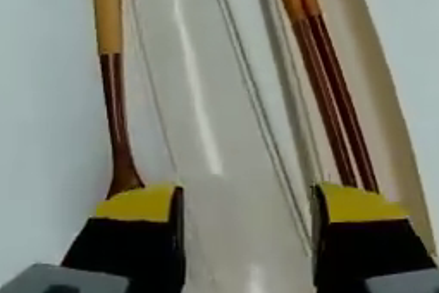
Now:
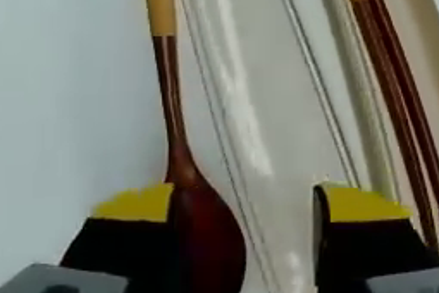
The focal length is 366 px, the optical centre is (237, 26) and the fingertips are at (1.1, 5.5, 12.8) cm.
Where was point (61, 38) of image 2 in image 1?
[16, 51]
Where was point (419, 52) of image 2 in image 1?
[357, 70]
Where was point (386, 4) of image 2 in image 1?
[326, 24]
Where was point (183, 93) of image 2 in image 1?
[128, 108]
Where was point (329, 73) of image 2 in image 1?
[268, 91]
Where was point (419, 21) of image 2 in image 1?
[358, 41]
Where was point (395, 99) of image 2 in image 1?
[331, 115]
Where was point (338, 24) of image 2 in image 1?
[278, 44]
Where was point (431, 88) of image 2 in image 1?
[367, 104]
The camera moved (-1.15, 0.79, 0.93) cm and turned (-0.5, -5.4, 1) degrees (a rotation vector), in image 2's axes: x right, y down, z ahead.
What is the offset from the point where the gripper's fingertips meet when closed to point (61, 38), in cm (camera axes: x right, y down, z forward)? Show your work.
Match in image 1: (16, 51)
Lens distortion: too large to triangulate
Depth ~ 17.9 cm
Right of the camera ~ -9.4 cm
Down from the camera ~ 0.7 cm
Offset = (right, down, depth) - fingertips = (-9.4, 0.7, 17.9) - (1.1, 5.5, 12.8) = (-10.5, -4.8, 5.1) cm
Between the fingers? no
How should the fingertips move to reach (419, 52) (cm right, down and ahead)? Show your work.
Match in image 1: (357, 70)
Lens distortion: too large to triangulate
Depth ~ 16.8 cm
Right of the camera ~ 9.2 cm
Down from the camera ~ 1.3 cm
Offset = (right, down, depth) - fingertips = (9.2, 1.3, 16.8) - (1.1, 5.5, 12.8) = (8.1, -4.2, 4.0) cm
Between the fingers? no
